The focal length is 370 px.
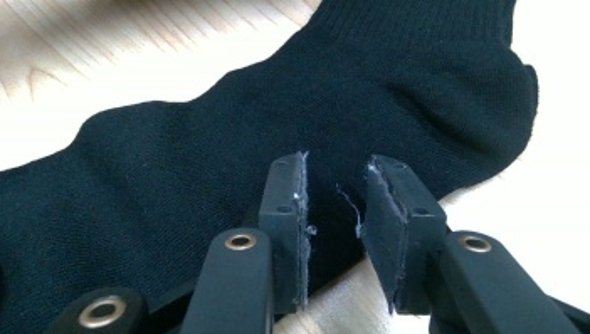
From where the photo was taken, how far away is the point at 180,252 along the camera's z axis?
9.6 centimetres

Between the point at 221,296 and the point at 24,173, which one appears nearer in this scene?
the point at 221,296

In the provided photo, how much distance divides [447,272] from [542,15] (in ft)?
0.520

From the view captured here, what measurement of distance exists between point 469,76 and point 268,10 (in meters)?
0.097

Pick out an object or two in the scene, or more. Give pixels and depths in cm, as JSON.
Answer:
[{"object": "sock", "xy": [204, 156], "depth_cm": 10.8}]

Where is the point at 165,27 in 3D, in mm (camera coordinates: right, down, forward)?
(-58, -62, 166)

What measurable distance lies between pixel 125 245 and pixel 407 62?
0.348 ft

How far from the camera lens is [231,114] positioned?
0.121 m

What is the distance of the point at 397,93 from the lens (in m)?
0.121

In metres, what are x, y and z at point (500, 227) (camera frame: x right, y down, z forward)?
(0.062, 0.018, 0.108)

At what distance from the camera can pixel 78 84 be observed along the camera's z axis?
5.83 inches

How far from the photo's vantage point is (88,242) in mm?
96

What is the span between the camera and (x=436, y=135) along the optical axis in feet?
0.364

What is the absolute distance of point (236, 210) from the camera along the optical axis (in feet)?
0.330

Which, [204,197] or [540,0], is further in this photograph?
[540,0]

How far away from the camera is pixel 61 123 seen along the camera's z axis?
0.451 feet

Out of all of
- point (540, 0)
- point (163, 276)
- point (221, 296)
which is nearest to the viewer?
point (221, 296)

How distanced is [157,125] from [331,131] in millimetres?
55
